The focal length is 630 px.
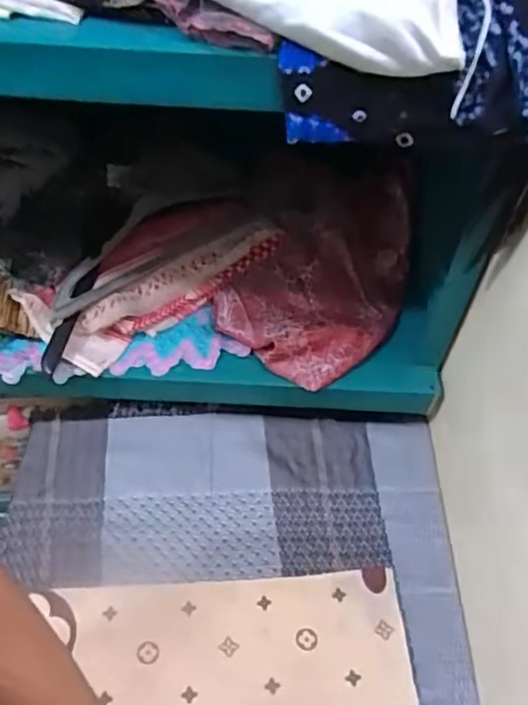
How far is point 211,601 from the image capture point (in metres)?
0.674

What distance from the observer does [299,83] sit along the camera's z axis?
437 millimetres

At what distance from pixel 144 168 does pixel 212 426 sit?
1.192 ft

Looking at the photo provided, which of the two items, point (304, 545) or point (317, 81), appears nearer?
point (317, 81)

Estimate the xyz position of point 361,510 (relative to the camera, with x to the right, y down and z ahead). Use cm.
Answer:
(11.2, 18.1, 74.5)

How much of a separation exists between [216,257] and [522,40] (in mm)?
481

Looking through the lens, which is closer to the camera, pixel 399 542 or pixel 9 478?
pixel 399 542

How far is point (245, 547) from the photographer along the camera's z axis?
71.8cm

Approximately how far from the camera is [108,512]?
2.396ft

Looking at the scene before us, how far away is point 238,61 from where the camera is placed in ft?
1.440

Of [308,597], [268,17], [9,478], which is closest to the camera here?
[268,17]

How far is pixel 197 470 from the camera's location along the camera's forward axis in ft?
2.533

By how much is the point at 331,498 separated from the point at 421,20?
1.717 feet

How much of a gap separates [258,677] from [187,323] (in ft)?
1.283

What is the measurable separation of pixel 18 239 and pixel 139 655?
50.0cm

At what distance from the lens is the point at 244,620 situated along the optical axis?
0.664m

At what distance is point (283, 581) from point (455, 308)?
1.184 ft

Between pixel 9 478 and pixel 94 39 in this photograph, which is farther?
pixel 9 478

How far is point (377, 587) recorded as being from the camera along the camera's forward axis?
68.6cm

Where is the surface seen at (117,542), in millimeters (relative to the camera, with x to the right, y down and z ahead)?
(-164, 211, 712)

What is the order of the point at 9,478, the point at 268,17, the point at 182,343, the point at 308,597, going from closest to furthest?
the point at 268,17 < the point at 308,597 < the point at 182,343 < the point at 9,478

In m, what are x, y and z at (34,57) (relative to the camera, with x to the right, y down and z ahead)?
(-0.164, -0.210, 0.434)

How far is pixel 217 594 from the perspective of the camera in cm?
67.9
